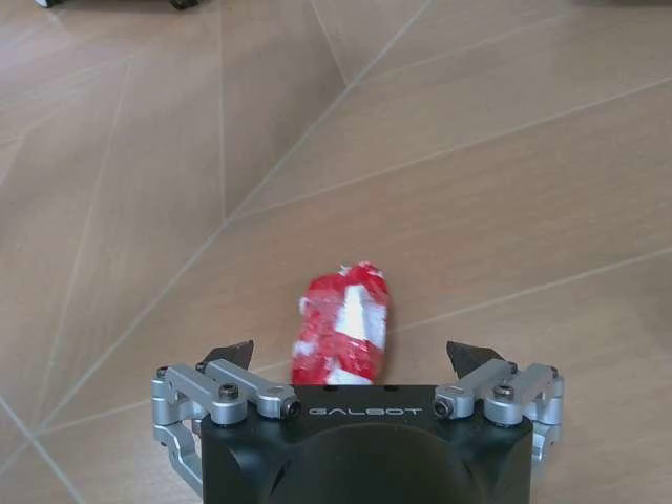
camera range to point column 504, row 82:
371 millimetres
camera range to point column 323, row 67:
464 millimetres
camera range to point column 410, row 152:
348 millimetres
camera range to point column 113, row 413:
270 millimetres
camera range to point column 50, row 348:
318 millimetres
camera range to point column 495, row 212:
289 millimetres
